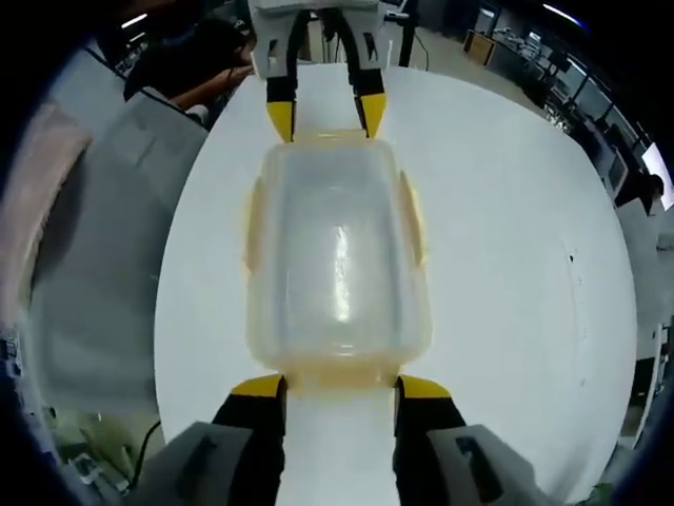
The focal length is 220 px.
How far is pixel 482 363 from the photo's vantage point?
0.172m

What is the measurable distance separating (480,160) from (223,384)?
1.388 ft

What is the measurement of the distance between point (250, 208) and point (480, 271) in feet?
0.845

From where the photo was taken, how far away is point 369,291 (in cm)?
16.7

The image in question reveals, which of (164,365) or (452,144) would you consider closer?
(164,365)

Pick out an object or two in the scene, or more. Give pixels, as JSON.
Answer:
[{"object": "clear plastic food container", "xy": [334, 253]}]

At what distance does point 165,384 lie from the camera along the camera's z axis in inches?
6.55

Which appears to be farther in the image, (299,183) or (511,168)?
(511,168)

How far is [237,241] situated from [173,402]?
19.8cm

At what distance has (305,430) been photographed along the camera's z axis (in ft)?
0.522

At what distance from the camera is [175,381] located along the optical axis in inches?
6.63

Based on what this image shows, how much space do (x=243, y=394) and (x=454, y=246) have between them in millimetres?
221

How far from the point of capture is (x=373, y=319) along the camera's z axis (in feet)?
0.525

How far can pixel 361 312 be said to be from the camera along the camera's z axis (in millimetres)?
162

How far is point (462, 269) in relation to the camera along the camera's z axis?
200 mm

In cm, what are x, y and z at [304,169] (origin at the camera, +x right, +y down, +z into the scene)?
(-3.5, -10.6, 21.7)

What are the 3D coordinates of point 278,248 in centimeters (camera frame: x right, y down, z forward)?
(-5.0, -1.8, 18.2)

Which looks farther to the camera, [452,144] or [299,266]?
[452,144]
